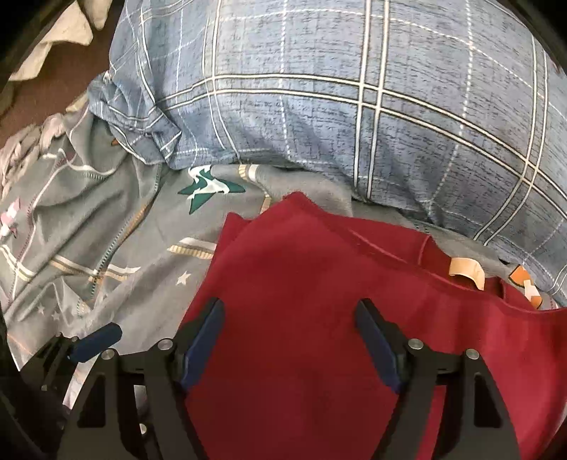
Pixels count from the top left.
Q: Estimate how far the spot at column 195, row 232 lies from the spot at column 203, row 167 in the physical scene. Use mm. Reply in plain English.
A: That's roughly 75 mm.
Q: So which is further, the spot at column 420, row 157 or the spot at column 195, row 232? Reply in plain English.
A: The spot at column 195, row 232, by depth.
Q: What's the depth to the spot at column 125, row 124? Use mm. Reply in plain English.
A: Looks like 214 mm.
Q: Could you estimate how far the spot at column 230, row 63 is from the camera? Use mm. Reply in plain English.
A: It's 150 mm away.
